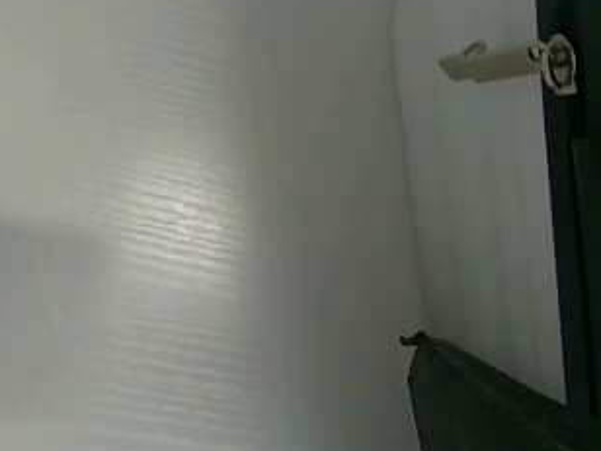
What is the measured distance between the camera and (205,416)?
297 millimetres

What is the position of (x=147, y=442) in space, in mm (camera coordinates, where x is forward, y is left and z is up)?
(288, 59, -84)

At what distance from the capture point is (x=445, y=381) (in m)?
0.129

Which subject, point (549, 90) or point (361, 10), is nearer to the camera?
point (549, 90)

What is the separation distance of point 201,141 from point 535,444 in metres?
0.216

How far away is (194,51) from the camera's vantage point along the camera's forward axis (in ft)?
0.943

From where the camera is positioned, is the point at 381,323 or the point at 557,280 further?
the point at 381,323

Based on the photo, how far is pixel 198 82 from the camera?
28.9 centimetres

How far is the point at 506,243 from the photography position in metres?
0.262

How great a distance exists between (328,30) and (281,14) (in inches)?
0.81

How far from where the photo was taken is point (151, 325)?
0.939ft

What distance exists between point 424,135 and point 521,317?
0.279 feet

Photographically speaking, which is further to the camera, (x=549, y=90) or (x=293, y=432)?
(x=293, y=432)

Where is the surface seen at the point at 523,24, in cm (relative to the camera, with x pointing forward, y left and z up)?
(22.7, -6.3, 5.7)

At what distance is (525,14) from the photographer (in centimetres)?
22.6

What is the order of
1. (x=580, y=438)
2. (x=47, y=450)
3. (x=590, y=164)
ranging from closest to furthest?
1. (x=580, y=438)
2. (x=590, y=164)
3. (x=47, y=450)

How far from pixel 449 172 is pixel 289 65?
0.244 feet

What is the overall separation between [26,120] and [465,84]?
152mm

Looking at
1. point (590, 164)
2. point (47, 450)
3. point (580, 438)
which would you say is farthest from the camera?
point (47, 450)

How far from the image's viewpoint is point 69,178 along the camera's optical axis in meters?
0.271

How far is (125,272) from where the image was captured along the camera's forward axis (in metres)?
0.281

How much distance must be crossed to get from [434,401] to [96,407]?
17.9 centimetres

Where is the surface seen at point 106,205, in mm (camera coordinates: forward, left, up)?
(277, 72, 7)
